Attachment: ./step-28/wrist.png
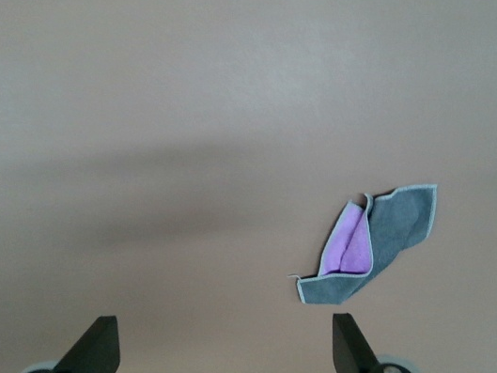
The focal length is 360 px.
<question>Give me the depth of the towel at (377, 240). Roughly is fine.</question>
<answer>About 0.57 m.</answer>
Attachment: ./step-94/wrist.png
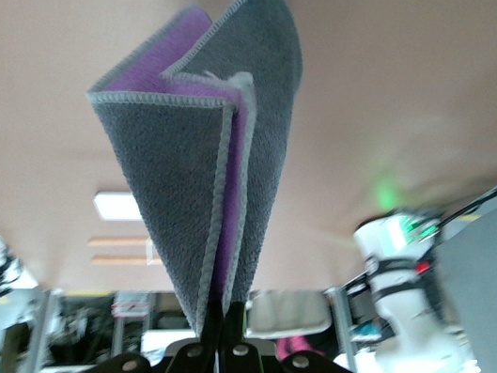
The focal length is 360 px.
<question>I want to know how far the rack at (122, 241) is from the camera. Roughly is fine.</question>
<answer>Close to 0.95 m.</answer>
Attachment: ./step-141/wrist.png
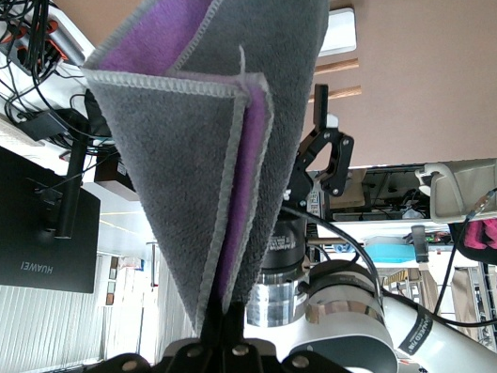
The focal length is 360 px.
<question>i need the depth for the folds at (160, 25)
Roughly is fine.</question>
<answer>The folds at (160, 25) sits about 0.17 m away.</answer>
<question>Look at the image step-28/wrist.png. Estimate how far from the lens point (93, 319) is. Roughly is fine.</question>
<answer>About 0.58 m.</answer>
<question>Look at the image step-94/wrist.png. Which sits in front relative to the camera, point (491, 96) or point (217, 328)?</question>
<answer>Should be point (217, 328).</answer>
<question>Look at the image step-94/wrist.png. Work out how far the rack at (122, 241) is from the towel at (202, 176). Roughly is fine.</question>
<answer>Roughly 0.87 m in a straight line.</answer>
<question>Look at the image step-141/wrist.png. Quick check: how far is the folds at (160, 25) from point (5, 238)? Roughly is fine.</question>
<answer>Roughly 0.86 m.</answer>
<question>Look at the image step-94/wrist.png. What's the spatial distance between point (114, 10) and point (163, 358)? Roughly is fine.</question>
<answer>Roughly 0.42 m in a straight line.</answer>
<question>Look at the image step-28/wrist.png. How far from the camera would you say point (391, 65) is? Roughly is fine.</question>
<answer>Depth: 0.53 m.</answer>
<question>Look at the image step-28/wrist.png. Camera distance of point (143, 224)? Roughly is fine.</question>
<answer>That's 0.56 m.</answer>
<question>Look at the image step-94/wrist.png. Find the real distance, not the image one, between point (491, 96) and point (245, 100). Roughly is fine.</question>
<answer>Close to 0.57 m.</answer>
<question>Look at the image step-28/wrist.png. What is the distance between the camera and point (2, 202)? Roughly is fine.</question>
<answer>Maybe 0.54 m.</answer>
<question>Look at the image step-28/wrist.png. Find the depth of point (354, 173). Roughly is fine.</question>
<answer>Close to 0.56 m.</answer>
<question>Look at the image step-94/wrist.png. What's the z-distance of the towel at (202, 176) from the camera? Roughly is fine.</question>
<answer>It's about 0.15 m away.</answer>
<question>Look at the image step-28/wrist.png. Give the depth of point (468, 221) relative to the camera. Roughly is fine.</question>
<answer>0.59 m, roughly.</answer>
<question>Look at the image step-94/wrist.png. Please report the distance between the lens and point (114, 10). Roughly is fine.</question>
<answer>The depth is 0.42 m.</answer>
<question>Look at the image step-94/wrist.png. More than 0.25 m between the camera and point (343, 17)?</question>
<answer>yes</answer>
